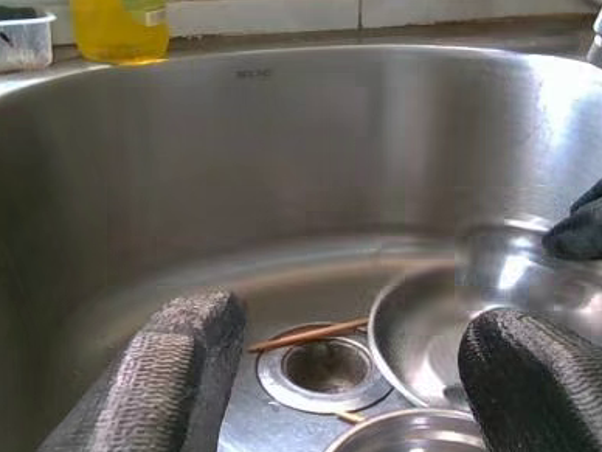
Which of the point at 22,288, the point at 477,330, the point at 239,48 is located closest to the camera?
the point at 477,330

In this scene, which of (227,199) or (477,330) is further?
(227,199)

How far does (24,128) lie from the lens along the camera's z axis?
0.408 metres

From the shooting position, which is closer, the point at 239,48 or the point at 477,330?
the point at 477,330

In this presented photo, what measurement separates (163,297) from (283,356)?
11.1 centimetres

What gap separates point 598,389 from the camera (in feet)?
0.226

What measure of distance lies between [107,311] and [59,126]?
0.141m

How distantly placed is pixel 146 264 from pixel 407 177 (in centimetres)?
24.2

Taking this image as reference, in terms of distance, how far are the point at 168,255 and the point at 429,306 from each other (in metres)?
0.219

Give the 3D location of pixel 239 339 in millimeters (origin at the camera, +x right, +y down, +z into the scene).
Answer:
(-10, 18, 101)

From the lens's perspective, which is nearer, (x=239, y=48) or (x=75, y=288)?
(x=75, y=288)

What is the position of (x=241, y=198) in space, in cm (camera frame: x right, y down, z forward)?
(-5.2, -2.4, 55.0)

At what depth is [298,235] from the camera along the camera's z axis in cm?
58.0

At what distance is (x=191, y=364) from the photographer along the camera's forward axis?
0.073m

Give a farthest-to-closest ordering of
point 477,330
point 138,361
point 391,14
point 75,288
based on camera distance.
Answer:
1. point 391,14
2. point 75,288
3. point 477,330
4. point 138,361

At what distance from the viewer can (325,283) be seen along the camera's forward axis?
561 mm

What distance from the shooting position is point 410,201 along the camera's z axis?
0.582m

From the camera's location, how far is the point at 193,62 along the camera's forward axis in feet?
1.647

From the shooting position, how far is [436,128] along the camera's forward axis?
0.552 m

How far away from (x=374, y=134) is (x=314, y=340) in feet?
0.626

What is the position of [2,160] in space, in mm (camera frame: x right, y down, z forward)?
(-179, -39, 380)

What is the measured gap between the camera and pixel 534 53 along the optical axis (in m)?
0.516

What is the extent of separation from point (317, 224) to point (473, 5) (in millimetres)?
273
